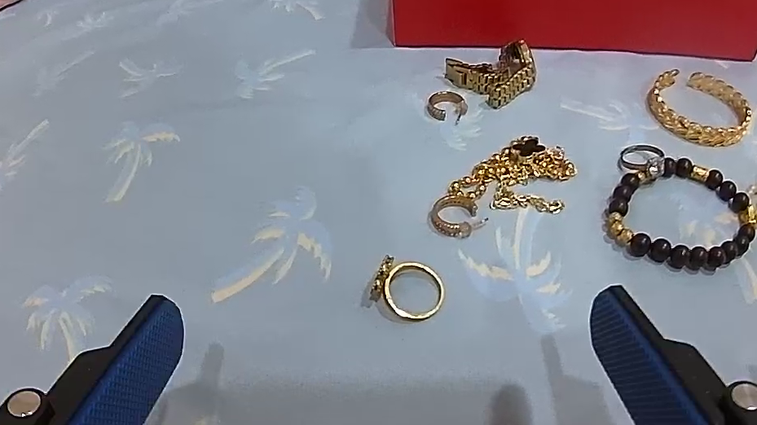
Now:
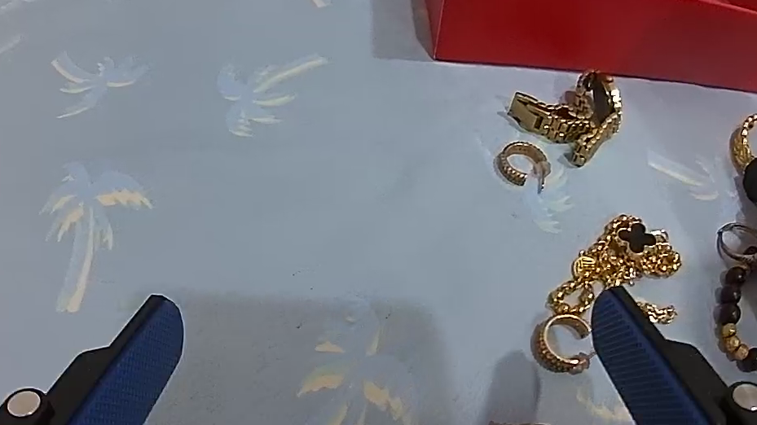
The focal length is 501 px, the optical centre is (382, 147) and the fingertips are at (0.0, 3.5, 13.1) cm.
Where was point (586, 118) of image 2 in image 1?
[502, 72]
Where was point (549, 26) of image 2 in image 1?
[489, 12]
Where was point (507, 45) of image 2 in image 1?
[454, 30]
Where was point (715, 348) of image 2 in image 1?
[600, 231]
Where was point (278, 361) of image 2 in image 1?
[240, 229]
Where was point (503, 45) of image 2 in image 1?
[451, 30]
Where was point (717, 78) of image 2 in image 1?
[655, 46]
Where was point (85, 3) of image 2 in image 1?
[143, 27]
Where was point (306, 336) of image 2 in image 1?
[265, 210]
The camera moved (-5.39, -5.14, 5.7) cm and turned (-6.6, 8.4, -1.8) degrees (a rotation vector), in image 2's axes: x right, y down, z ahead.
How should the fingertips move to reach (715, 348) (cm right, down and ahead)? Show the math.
Same point in image 1: (600, 231)
Lens distortion: too large to triangulate
Depth by eye ≈ 12.9 cm
Right of the camera ≈ 11.0 cm
Down from the camera ≈ 6.6 cm
Offset = (right, down, depth) − fingertips = (11.0, 6.6, 12.9) − (0.0, 3.5, 13.1) = (11.0, 3.1, -0.2) cm
Is that point where the fingertips would close? no
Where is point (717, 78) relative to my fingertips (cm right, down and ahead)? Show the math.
Same point in image 1: (655, 46)
Lens distortion: too large to triangulate
Depth by eye ≈ 21.8 cm
Right of the camera ≈ 17.5 cm
Down from the camera ≈ -3.6 cm
Offset = (right, down, depth) − fingertips = (17.5, -3.6, 21.8) − (0.0, 3.5, 13.1) = (17.5, -7.1, 8.7) cm
Is that point where the fingertips would close? no
